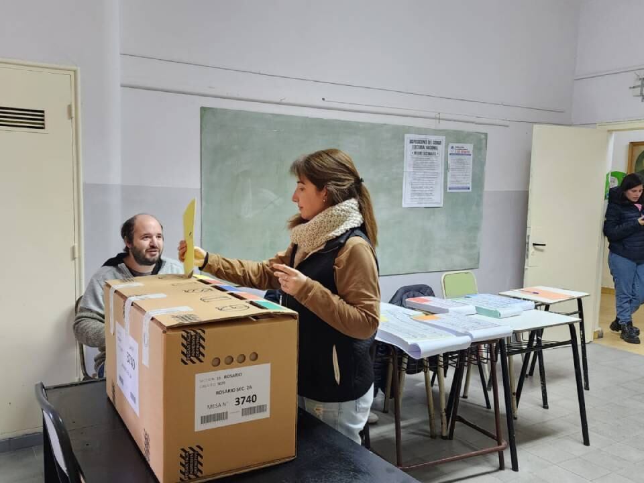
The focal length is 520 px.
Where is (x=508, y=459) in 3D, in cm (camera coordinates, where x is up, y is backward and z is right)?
(-119, -290, 101)

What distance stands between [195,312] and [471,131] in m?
4.30

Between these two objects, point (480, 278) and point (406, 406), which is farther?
point (480, 278)

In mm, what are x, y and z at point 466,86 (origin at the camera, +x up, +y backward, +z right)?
(1391, -4746, 1289)

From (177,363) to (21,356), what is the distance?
2301mm

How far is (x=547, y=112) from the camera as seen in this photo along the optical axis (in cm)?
535

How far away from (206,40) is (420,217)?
2286 mm

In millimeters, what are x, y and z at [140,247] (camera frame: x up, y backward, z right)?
(-26, -2356, -835)

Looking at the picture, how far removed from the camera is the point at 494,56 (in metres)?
4.87

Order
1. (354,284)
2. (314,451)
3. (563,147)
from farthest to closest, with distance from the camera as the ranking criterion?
1. (563,147)
2. (354,284)
3. (314,451)

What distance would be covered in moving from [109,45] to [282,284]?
2182 millimetres

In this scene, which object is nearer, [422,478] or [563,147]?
[422,478]

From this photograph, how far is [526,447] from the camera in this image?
3044 millimetres

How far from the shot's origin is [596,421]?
342 cm

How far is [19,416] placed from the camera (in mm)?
2775

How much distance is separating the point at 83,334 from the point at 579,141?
15.6 ft

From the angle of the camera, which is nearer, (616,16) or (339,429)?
(339,429)

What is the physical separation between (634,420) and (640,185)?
2.64 meters

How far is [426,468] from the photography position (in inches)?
110

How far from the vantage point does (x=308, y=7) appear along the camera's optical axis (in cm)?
378

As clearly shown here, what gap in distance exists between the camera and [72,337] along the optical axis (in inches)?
113

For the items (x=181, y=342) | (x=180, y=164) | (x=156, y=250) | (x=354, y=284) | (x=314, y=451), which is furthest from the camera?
(x=180, y=164)

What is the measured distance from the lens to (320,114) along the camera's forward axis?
3.94 meters
